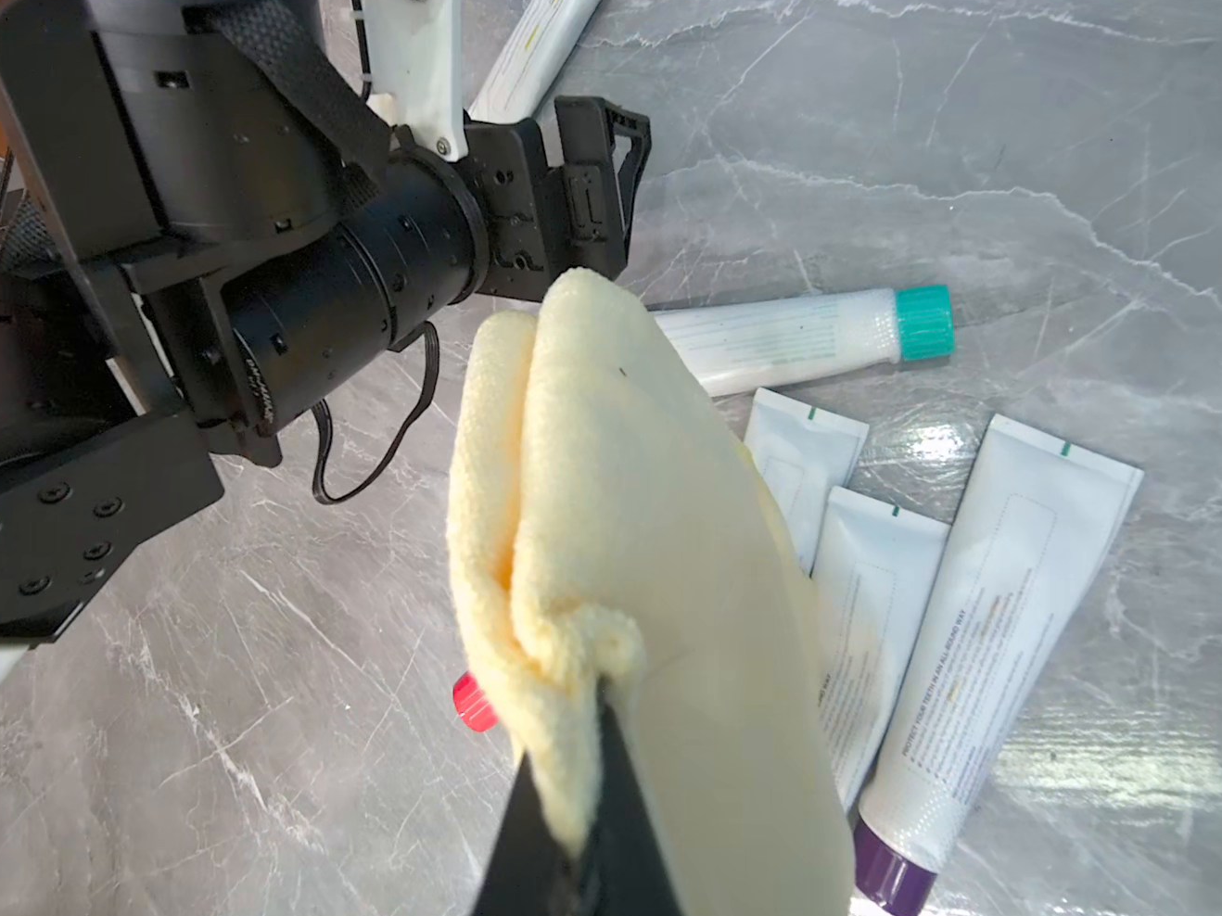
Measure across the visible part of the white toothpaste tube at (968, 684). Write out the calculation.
True size ≈ 17.5 cm
Edge pixels: (877, 903), (1069, 443)
Apparent size = √((1069 − 877)² + (903 − 443)²) = 498 px
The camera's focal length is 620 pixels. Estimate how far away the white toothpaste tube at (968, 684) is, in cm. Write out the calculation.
Depth = focal length × true size / apparent size = 620 × 17.5 / 498 = 21.8 cm
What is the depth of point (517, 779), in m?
0.077
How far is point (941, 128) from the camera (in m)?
0.285
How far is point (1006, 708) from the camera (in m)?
0.226
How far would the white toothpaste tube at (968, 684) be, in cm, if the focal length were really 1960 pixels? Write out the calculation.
Depth = focal length × true size / apparent size = 1960 × 17.5 / 498 = 68.9 cm
